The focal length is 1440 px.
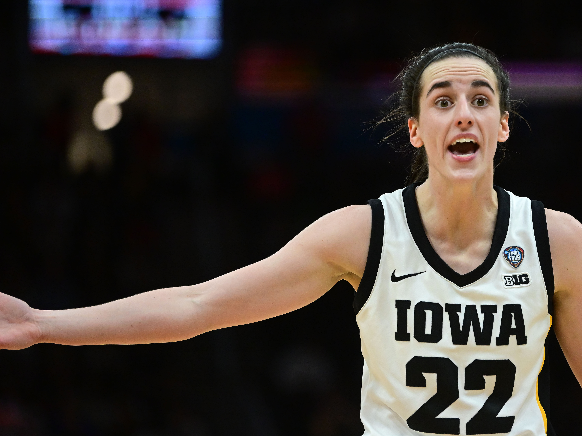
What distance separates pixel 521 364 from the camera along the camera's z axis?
444 cm

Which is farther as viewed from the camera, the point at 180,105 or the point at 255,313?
the point at 180,105

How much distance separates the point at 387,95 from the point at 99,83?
3879 mm

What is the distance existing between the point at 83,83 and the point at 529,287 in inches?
524

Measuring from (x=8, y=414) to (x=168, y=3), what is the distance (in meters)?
5.27

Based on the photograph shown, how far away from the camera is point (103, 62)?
17.0 m

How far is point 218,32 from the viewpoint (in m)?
16.6

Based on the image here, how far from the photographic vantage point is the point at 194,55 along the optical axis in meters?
16.6

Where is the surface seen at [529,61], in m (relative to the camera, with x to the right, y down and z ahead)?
(2.68, -1.75, 16.09)

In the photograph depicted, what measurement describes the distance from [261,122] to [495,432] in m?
12.0

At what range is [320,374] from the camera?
582 inches

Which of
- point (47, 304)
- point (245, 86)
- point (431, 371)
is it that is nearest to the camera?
point (431, 371)

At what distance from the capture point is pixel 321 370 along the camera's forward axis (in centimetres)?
1483

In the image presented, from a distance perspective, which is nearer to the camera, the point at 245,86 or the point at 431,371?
the point at 431,371

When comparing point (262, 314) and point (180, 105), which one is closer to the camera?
point (262, 314)

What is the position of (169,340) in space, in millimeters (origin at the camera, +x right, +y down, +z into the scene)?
(-386, 392, 4585)

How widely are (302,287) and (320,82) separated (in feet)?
38.6

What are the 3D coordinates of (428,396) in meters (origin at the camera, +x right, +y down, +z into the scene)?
(0.42, 0.55, 4.41)

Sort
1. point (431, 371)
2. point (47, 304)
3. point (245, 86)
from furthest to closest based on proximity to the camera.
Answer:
point (245, 86) → point (47, 304) → point (431, 371)

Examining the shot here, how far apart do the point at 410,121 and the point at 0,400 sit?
8854mm

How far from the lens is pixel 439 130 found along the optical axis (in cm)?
463

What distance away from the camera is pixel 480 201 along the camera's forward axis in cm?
477

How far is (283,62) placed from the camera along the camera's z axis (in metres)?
16.8
